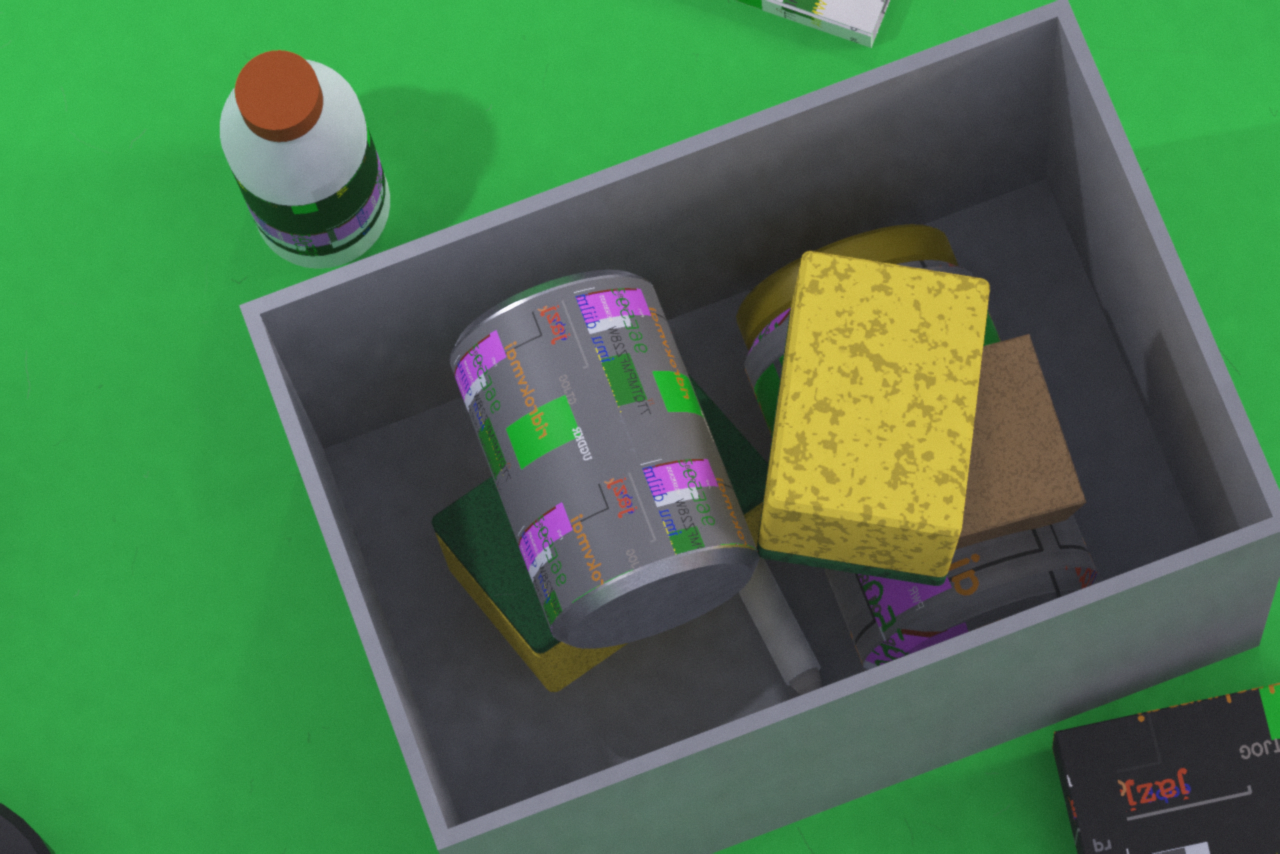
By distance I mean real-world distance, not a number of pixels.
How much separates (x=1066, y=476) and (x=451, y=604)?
247 mm

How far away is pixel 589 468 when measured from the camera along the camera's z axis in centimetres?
149.1

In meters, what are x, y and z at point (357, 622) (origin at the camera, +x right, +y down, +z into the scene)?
(-0.093, 0.065, 1.497)

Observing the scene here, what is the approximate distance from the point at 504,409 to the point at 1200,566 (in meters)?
0.236

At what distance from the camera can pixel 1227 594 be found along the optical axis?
5.078ft

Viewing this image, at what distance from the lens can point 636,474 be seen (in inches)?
58.63

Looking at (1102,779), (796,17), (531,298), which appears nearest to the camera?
(531,298)

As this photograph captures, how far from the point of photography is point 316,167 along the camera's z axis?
1.624 meters

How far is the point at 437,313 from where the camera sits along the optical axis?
5.230ft

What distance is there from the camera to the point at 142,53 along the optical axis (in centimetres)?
174.1

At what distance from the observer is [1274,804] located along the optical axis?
1604 millimetres

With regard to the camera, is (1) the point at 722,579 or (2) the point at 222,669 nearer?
(1) the point at 722,579

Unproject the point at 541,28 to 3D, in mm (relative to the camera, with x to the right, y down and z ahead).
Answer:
(-38, -153, 1734)

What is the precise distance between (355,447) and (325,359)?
98 millimetres

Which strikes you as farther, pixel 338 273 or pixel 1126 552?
pixel 1126 552

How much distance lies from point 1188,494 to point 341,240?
0.327 metres

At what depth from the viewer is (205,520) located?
168.8 cm
